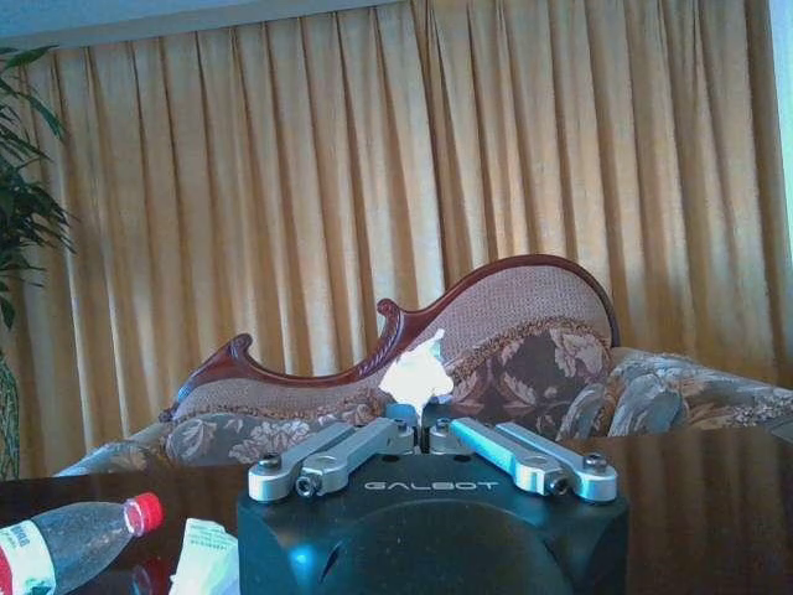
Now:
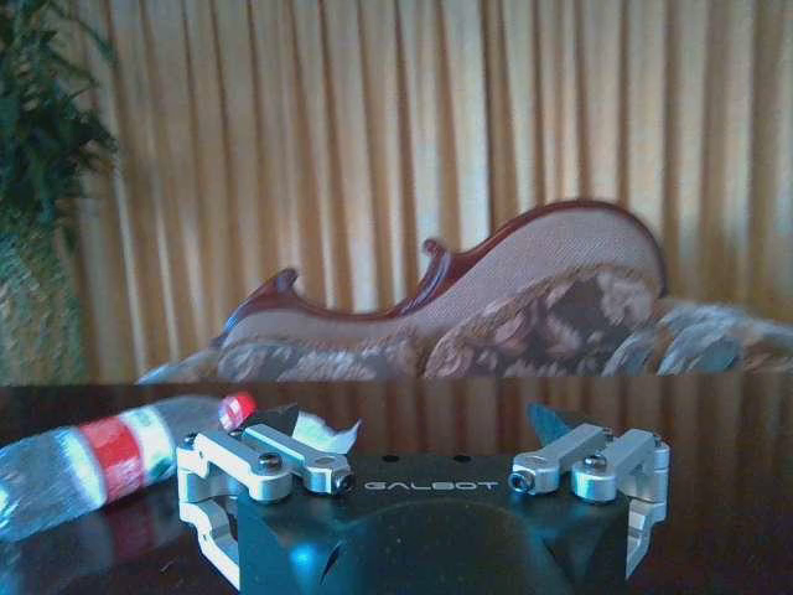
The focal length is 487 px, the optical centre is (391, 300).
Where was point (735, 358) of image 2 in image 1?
[680, 410]
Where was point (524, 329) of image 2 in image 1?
[481, 386]
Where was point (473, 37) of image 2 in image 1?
[419, 107]
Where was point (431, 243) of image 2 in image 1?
[387, 303]
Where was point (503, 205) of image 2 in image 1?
[457, 264]
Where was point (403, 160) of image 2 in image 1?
[357, 223]
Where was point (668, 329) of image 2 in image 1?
[619, 380]
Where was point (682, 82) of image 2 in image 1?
[614, 144]
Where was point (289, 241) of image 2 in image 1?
[245, 306]
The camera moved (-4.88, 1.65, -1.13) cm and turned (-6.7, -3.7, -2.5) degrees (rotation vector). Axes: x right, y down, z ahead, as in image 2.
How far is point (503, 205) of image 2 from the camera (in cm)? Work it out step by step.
In image 1: (457, 264)
Lens distortion: small
Without the rotation = (457, 264) rotated by (6.7, 3.7, 2.5) degrees = (493, 209)
Disparity in x = 493 - 503 = -10 px
Pixels from centre = 493 - 391 = 102 px
Depth = (focal length × move right - pixels from centre × move ahead) / disparity = (487 × (-4.88) - 102 × (-1.13)) / (-10) = (-2376.56 - (-115.26)) / (-10) = -2261.3 / (-10) = 226.1 cm
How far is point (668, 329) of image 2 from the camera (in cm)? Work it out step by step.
In image 1: (619, 380)
Lens distortion: small
Without the rotation = (619, 380) rotated by (6.7, 3.7, 2.5) degrees = (653, 335)
Disparity in x = 653 - 668 = -15 px
Pixels from centre = 653 - 391 = 262 px
Depth = (focal length × move right - pixels from centre × move ahead) / disparity = (487 × (-4.88) - 262 × (-1.13)) / (-15) = (-2376.56 - (-296.06)) / (-15) = -2080.5 / (-15) = 138.7 cm
